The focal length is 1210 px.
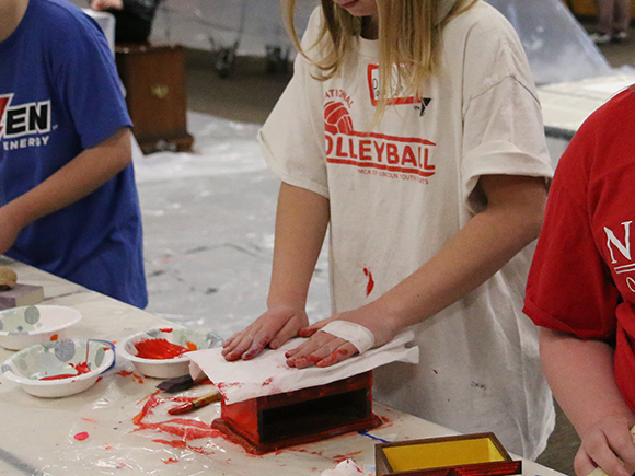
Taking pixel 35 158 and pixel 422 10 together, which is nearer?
pixel 422 10

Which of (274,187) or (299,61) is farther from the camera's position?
(274,187)

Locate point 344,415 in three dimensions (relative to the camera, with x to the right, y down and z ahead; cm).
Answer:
(3, 21, 147)

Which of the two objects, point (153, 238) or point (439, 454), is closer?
point (439, 454)

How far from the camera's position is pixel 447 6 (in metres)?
1.53

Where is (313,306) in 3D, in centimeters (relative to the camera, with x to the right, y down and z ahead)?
(-1, 21, 377)

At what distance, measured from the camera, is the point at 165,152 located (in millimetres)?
6019

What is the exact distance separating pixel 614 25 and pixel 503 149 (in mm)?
7716

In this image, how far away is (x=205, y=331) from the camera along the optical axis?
176 centimetres

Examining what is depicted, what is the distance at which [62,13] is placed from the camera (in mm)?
2156

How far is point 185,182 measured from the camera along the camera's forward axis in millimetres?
5453

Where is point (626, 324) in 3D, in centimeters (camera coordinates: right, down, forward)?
(30, 8, 115)

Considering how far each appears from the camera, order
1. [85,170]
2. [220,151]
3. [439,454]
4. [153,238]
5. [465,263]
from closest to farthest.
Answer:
[439,454] < [465,263] < [85,170] < [153,238] < [220,151]

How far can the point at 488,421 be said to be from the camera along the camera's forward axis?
1.66 meters

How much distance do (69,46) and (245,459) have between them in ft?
3.22

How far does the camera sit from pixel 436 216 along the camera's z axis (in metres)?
1.59

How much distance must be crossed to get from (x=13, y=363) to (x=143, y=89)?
14.4 ft

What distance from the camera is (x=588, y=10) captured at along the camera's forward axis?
972 cm

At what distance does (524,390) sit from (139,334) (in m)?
0.54

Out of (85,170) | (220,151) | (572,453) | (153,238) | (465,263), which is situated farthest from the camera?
(220,151)

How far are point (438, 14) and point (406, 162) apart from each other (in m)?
0.20

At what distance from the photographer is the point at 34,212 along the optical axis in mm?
2144

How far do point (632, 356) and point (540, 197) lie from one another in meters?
0.42
